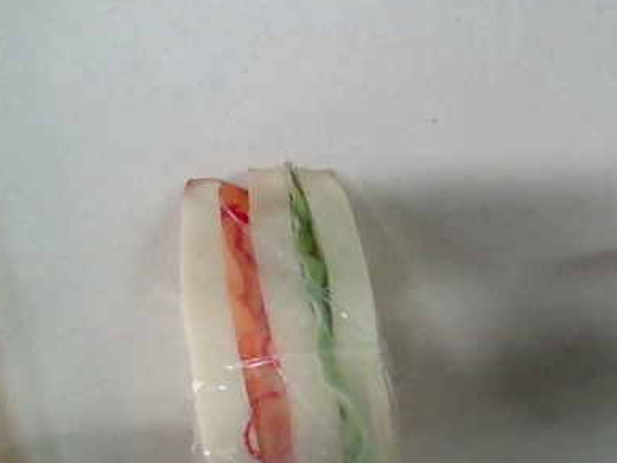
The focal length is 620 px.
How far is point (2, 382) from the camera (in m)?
0.20
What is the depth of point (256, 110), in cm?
18.3
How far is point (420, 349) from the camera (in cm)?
20.1
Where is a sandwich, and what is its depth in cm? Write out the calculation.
Pixel: (290, 408)
Opposite edges: (195, 420), (392, 400)
Span in the image = sqrt((392 - 195)^2 + (420 - 400)^2) = 198 px
Actual span ≈ 4.1 cm
Distance from the camera = focal length * actual span / span in the image = 620 * 4.1 / 198 = 12.8 cm
